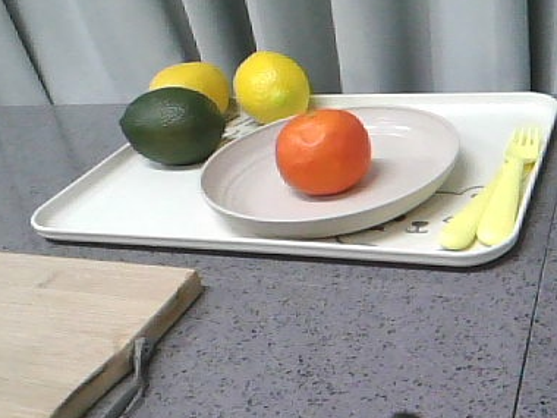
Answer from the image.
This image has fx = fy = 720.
If the tray at (128,200) slid sideways at a constant speed, which way, left or right, would get it out of the photo sooner?
left
If the camera turned toward the tray at (128,200) and badly overshot, from which edge of the view would the tray at (128,200) leave, left or right?
right
If the image is split into two equal columns numbered 0 and 1 from the right, which holds the plate at (415,144), column 0 or column 1?
column 0
